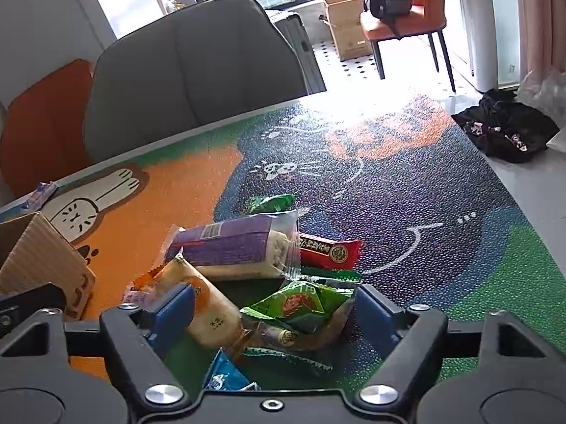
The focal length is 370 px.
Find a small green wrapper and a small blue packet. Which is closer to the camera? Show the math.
Small green wrapper: pixel (282, 202), depth ≈ 31.6 cm
Small blue packet: pixel (225, 376), depth ≈ 20.3 cm
Comparison: 20.3 < 31.6
Closer to the camera: small blue packet
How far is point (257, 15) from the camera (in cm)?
61.5
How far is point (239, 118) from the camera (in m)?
0.535
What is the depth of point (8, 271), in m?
0.244
